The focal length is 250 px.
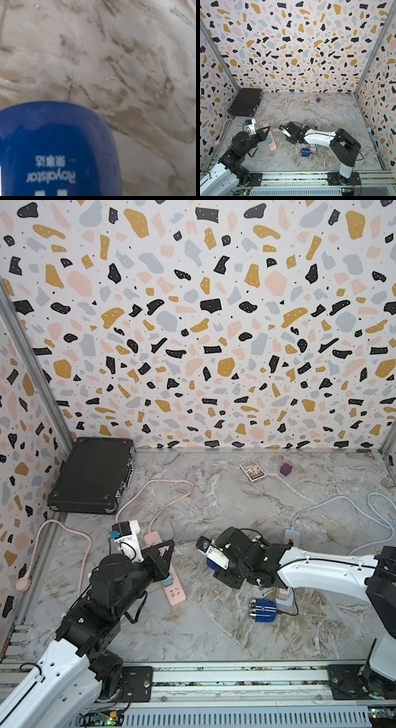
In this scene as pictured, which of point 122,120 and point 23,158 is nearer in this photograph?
point 23,158

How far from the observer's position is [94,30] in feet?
0.546

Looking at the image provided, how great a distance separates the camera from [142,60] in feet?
0.597

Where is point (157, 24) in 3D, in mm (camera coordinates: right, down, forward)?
(40, -49, 189)

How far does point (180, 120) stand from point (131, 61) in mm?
52

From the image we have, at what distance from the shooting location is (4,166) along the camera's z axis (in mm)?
69

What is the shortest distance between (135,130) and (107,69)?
4.2cm

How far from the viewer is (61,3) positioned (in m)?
0.157

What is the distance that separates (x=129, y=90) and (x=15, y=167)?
0.117 metres

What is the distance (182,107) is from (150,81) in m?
0.030

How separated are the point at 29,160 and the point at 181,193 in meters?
0.147

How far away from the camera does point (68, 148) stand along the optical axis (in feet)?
0.247

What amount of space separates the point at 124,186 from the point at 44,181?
110 mm

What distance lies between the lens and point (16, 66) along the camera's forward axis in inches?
5.59

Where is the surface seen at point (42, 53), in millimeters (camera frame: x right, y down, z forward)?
(-35, -25, 149)

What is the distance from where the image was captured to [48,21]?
0.499 ft

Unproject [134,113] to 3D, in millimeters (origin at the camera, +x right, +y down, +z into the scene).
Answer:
(22, 9, 177)

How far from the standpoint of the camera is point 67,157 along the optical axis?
0.244 ft

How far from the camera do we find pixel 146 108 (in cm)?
18.2

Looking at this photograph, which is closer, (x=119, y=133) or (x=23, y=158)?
(x=23, y=158)
